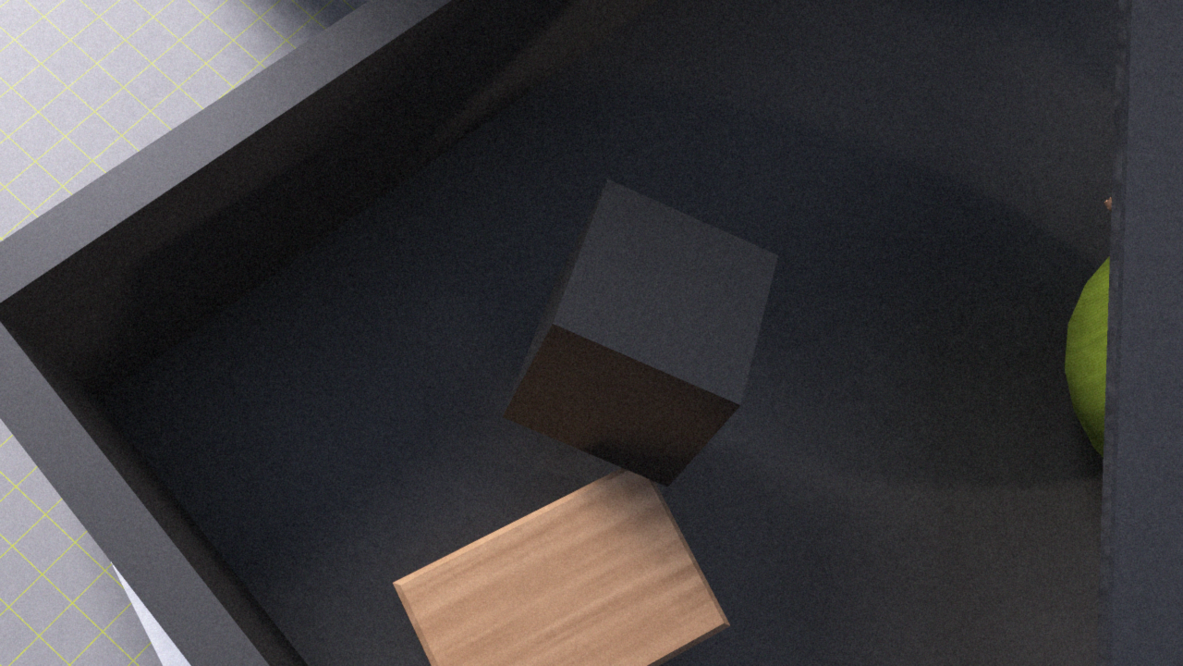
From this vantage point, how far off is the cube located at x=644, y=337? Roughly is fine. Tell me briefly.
Estimated at 220 mm.
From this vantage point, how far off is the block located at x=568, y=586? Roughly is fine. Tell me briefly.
Estimated at 241 mm.
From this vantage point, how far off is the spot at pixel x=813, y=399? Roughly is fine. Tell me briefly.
Estimated at 302 mm.
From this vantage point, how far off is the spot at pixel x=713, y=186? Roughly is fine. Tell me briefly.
Estimated at 315 mm.
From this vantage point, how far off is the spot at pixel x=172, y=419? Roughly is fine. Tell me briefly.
Estimated at 280 mm.
